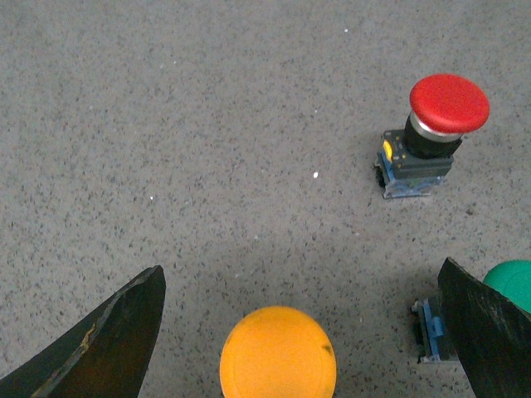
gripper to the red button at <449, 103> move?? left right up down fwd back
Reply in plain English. The red button at <449, 103> is 3.2 inches right, 1.2 inches up and 3.5 inches forward.
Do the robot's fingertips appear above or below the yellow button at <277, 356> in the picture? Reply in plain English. In the picture, the robot's fingertips are above the yellow button at <277, 356>.
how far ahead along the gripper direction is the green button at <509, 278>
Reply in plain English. 0.5 inches forward.
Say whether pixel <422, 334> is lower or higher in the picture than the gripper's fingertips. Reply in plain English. In the picture, pixel <422, 334> appears lower than the gripper's fingertips.
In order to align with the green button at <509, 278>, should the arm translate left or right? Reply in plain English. I'm going with right.
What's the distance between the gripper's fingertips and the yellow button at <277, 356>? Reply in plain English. 1.1 inches away.
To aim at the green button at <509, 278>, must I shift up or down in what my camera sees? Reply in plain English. Should be down.
